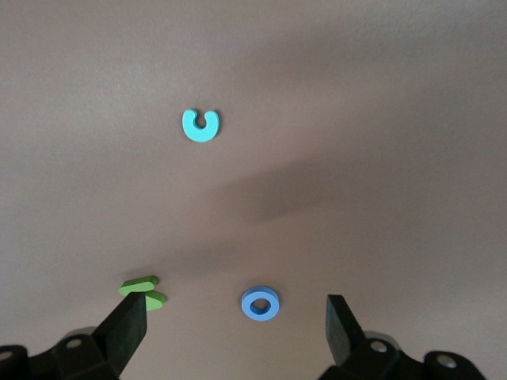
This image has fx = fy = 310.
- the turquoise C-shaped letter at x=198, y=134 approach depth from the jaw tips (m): 0.059
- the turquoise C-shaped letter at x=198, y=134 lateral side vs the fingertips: left
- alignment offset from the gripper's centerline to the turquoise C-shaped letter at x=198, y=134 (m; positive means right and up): -0.030, 0.099
